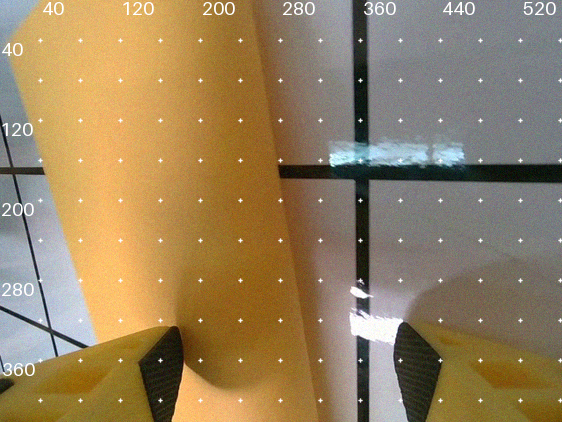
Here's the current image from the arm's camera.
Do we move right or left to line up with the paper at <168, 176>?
left

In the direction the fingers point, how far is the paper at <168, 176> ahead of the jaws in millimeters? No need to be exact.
about 19 mm

